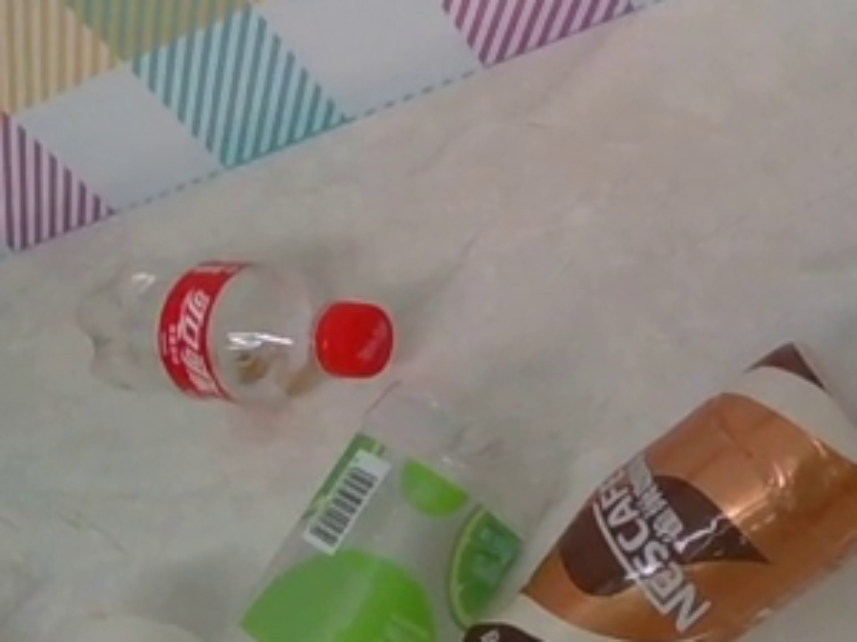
If tape were laid horizontally from the left edge of the picture, which would it reach using less tape, the crushed copper-coloured bottle @ (763, 485) or the white-labelled bottle @ (216, 328)? the white-labelled bottle
To touch the white-labelled bottle @ (216, 328), would the camera have to travel farther than the crushed copper-coloured bottle @ (763, 485) is from it? yes
Would pushing the white-labelled bottle @ (216, 328) away from the crushed copper-coloured bottle @ (763, 485) send it rightward in this image? no
If the picture were flipped upside down, would the crushed copper-coloured bottle @ (763, 485) be above the white-labelled bottle @ (216, 328)? yes
Is it false that the crushed copper-coloured bottle @ (763, 485) is closer to the camera than the white-labelled bottle @ (216, 328)? no
